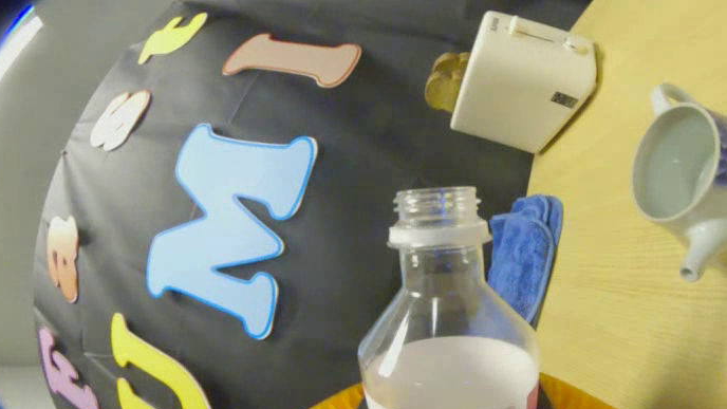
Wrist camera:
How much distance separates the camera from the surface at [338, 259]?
about 56 centimetres

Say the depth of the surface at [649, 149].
about 12 centimetres

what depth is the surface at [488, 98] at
about 43 centimetres

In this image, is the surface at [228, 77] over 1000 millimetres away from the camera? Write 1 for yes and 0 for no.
0

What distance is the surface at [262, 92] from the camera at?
about 67 centimetres

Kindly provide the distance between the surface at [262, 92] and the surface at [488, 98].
about 47 centimetres

